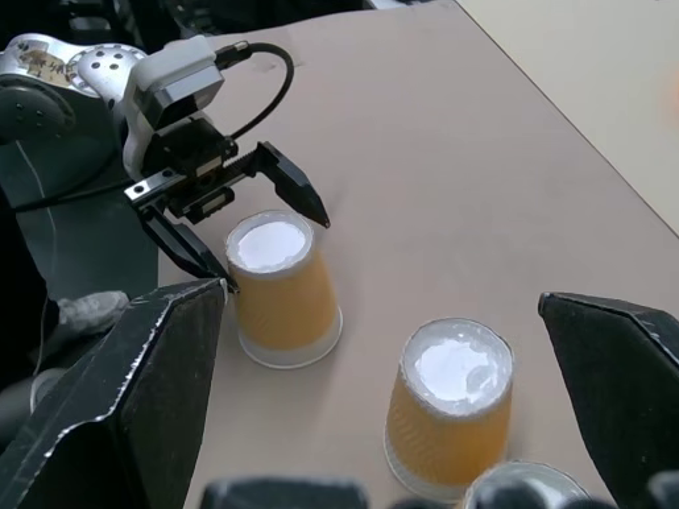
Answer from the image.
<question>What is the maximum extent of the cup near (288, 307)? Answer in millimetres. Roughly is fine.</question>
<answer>101 mm</answer>
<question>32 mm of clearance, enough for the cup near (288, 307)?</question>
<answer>No</answer>
